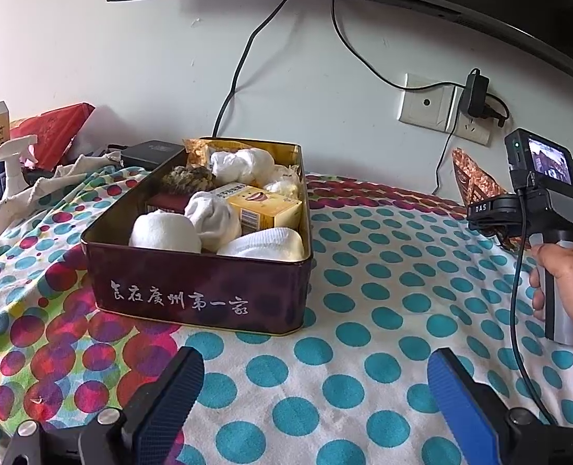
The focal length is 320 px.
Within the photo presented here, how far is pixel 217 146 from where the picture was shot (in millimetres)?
405

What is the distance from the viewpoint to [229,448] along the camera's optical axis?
126 millimetres

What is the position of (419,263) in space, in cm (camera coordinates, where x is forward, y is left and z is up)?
(30.6, -13.5, -3.0)

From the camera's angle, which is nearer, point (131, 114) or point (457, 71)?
point (457, 71)

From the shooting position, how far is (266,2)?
0.437 metres

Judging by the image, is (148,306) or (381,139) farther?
(381,139)

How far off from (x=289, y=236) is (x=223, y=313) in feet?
0.218

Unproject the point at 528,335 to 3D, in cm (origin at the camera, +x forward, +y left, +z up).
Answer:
(20.8, -20.8, -8.6)

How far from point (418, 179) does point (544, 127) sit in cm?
28.2

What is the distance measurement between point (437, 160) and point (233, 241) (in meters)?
0.433

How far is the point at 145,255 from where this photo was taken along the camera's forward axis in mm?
175

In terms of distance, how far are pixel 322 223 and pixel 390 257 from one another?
88mm

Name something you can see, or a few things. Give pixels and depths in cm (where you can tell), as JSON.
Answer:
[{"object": "sprayer", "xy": [15, 166]}, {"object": "bag", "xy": [474, 181]}, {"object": "open dark tin", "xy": [195, 285], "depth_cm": 18.4}, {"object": "yellow box", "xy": [268, 207], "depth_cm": 29.2}]

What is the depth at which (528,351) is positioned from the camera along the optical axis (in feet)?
0.624

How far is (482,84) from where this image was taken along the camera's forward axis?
1.282 ft

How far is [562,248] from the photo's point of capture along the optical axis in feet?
0.622

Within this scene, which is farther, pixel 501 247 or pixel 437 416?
pixel 501 247

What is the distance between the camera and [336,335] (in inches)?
8.04
